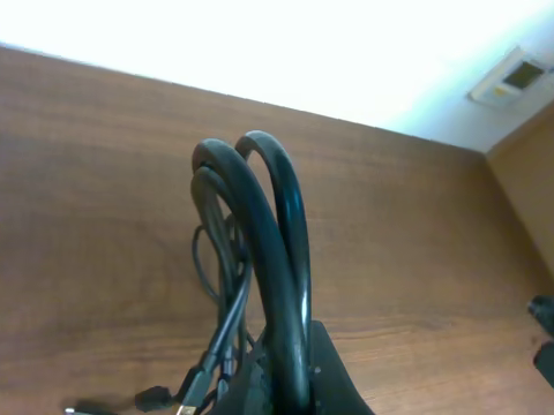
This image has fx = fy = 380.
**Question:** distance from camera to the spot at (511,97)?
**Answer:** About 0.764 metres from the camera.

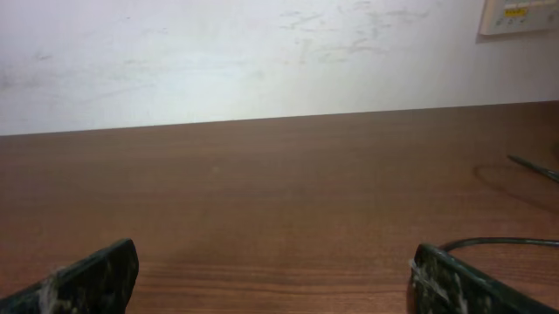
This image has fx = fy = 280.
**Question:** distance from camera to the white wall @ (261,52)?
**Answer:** About 0.560 metres from the camera.

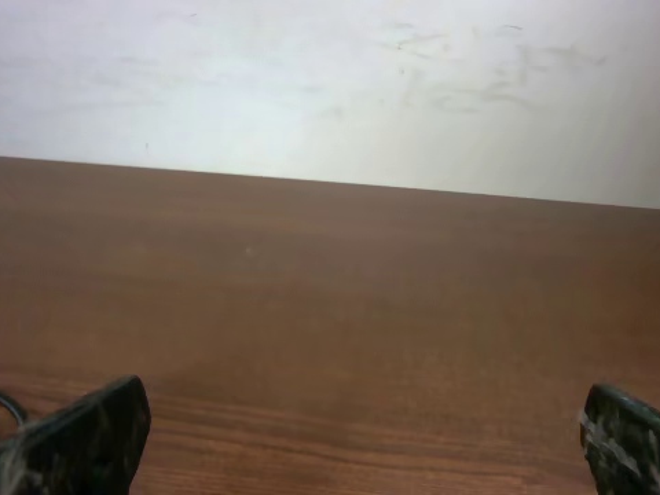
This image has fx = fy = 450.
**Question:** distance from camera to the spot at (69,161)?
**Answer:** About 0.673 metres from the camera.

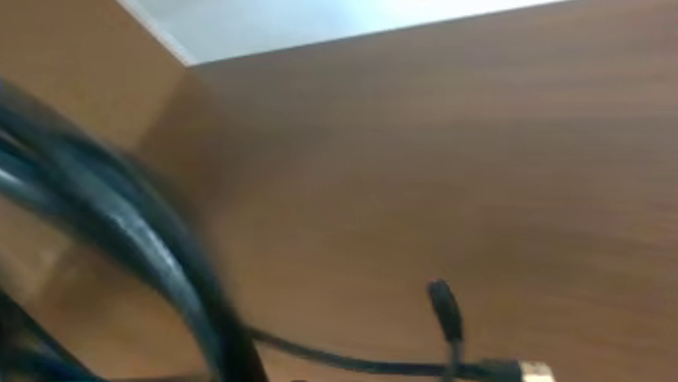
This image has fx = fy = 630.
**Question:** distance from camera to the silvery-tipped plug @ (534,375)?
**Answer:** About 0.416 metres from the camera.

